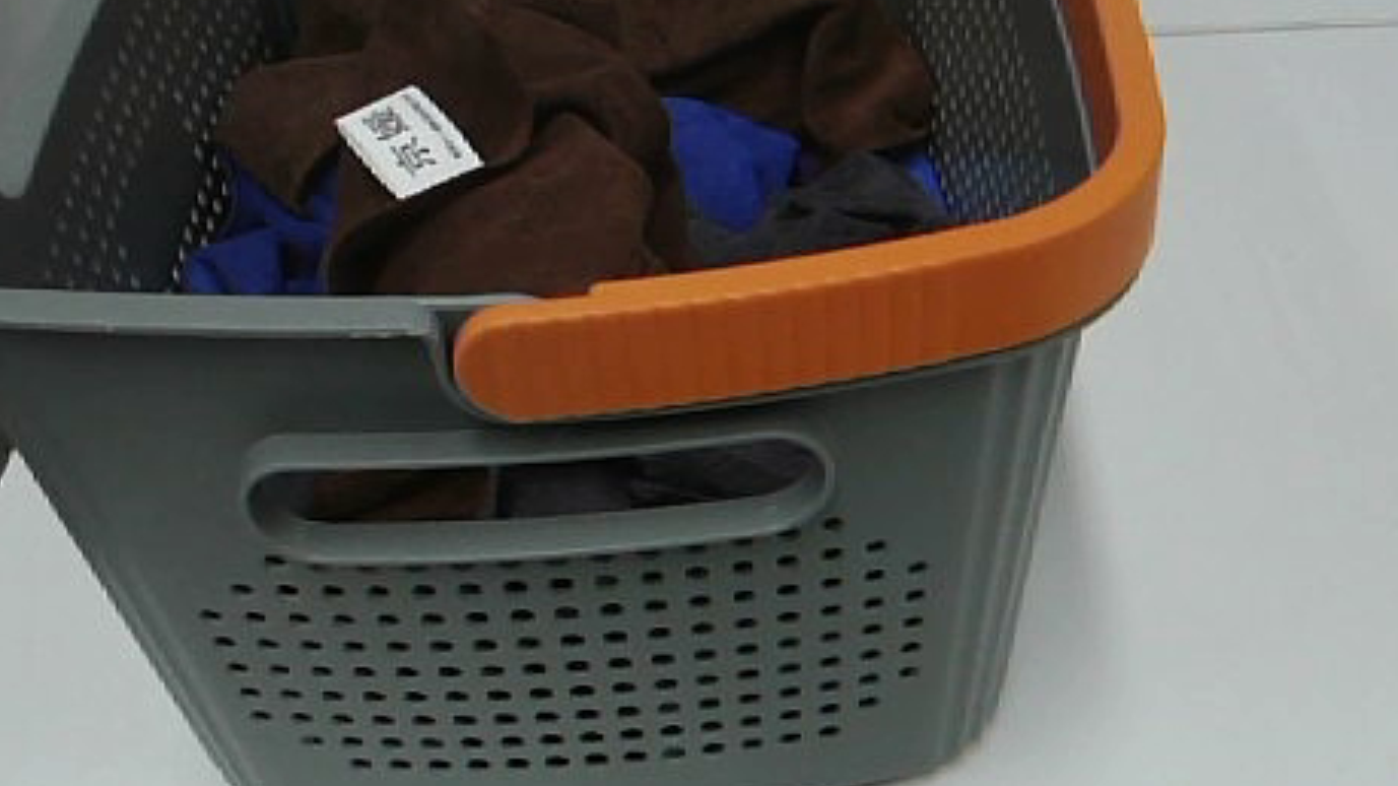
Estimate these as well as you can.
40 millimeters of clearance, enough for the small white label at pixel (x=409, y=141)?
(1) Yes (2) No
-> 1
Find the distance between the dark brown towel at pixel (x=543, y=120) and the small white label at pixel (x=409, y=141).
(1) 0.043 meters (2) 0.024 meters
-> 1
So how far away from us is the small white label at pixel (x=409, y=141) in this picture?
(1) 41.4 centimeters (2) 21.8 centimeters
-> 1
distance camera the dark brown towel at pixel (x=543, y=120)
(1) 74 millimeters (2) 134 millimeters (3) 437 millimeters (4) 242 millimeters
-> 3
